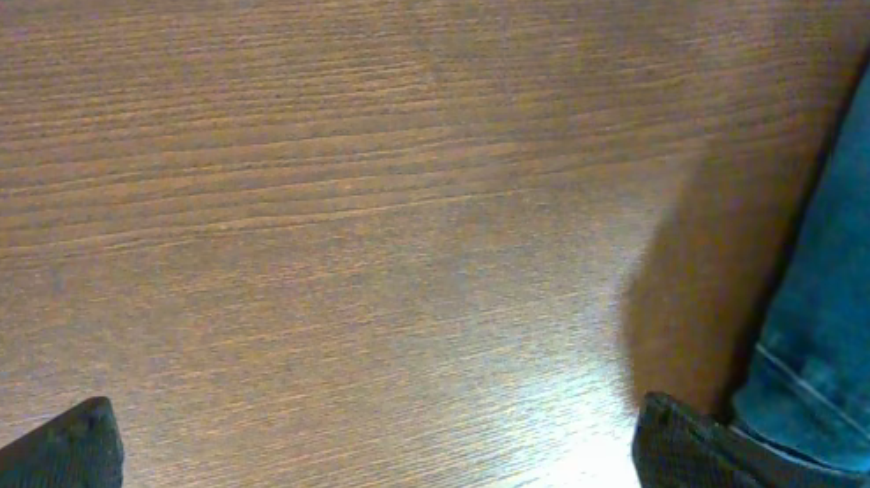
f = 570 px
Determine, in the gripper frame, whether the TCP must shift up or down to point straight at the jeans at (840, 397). down
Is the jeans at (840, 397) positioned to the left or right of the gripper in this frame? right
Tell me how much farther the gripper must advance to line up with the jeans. 0.121 m
